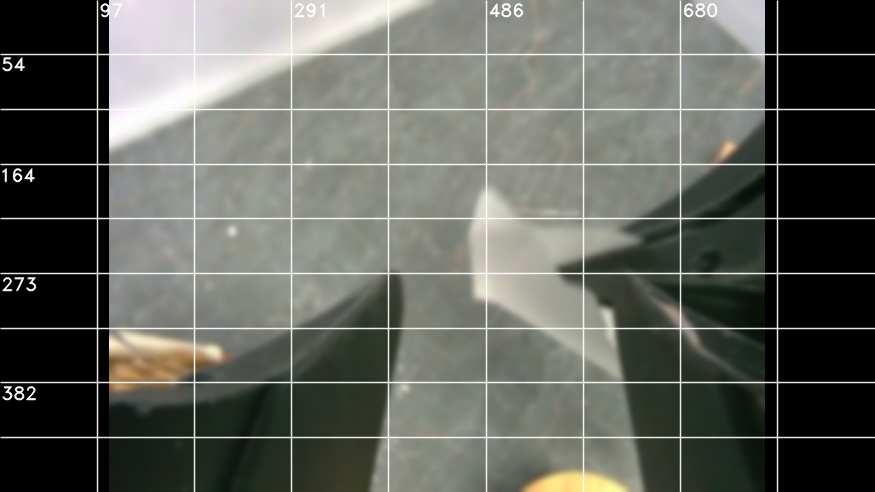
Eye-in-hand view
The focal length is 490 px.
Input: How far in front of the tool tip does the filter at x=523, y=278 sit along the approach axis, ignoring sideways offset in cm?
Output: 2 cm or so.
